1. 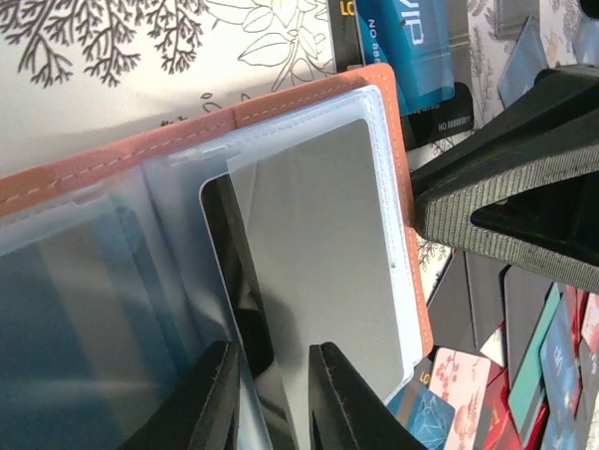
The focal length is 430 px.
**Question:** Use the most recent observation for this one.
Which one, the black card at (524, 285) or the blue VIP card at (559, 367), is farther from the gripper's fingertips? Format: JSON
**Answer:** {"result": "blue VIP card"}

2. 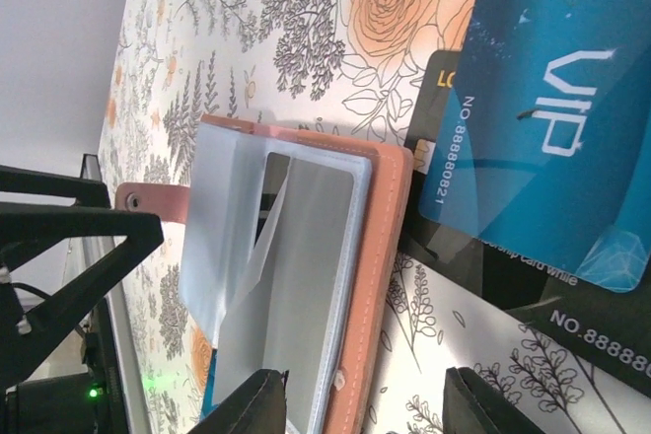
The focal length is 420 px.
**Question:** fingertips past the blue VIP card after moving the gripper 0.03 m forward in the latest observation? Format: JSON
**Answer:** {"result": true}

